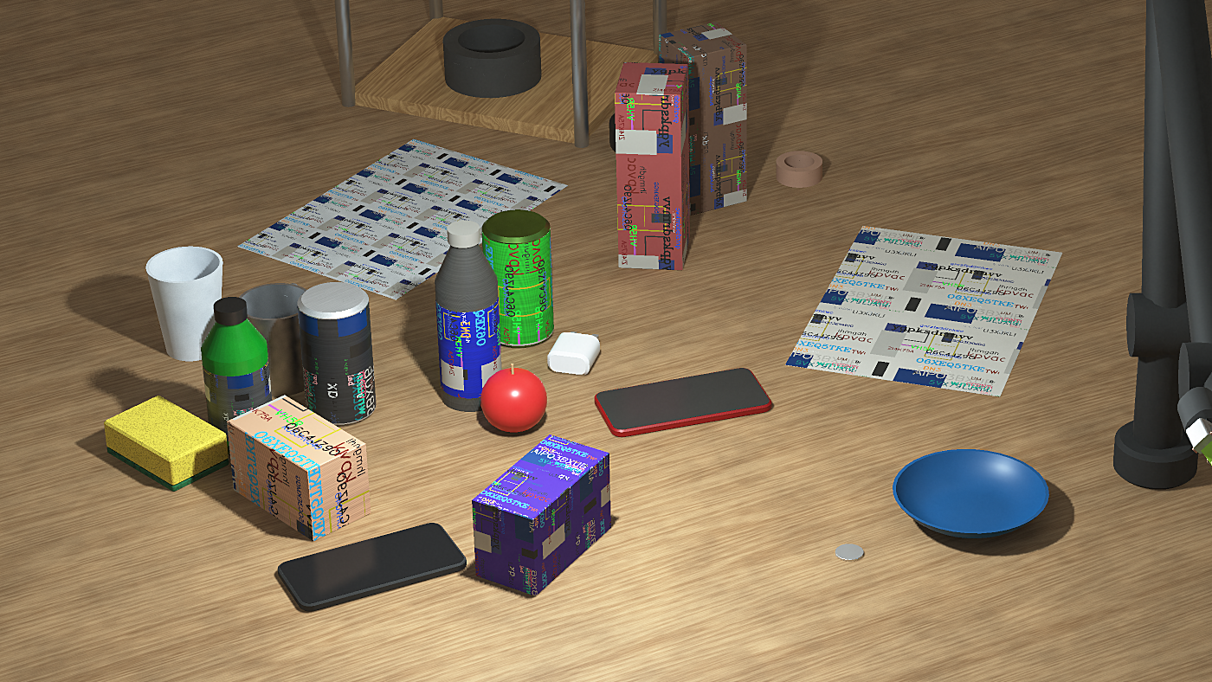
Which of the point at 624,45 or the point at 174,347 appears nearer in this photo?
the point at 174,347

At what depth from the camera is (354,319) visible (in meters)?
2.83

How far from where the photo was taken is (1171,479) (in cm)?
274.9

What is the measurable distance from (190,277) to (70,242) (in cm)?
25.6

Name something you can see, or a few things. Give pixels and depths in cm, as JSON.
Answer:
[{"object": "can", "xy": [337, 352], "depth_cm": 284.0}]

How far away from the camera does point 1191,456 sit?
9.018 ft

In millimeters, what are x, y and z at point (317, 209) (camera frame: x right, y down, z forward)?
(-306, -140, 3266)

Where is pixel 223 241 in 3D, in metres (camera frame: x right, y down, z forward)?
(-0.398, -0.104, 3.209)

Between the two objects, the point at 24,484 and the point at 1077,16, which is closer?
the point at 24,484

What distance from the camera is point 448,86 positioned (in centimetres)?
348.4

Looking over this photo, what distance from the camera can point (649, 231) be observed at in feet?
10.21

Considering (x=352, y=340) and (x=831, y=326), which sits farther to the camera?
(x=831, y=326)

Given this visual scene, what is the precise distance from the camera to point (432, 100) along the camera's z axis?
11.334 ft

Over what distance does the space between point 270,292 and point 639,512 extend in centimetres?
45.6

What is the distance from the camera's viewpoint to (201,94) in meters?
3.52

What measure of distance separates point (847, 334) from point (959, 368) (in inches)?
4.85

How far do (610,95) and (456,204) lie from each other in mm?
282

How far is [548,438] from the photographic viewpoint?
2.71m
